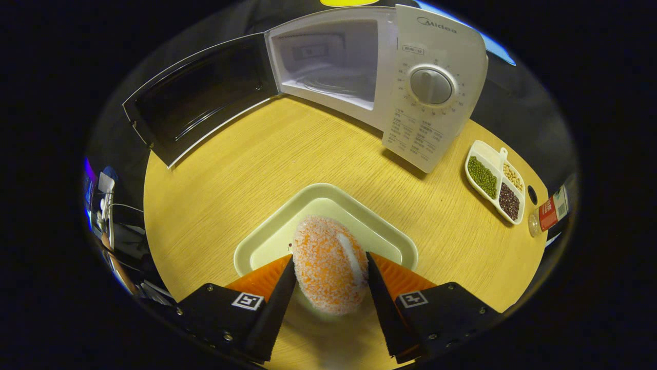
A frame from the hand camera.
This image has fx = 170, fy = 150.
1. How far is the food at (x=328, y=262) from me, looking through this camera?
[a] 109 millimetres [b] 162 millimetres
[a] 109 millimetres
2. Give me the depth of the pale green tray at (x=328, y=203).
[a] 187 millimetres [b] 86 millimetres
[a] 187 millimetres
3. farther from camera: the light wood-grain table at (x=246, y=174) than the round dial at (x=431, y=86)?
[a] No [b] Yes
[b] Yes
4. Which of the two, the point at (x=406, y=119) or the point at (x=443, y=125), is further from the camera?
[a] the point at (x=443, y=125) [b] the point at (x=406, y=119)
[b] the point at (x=406, y=119)
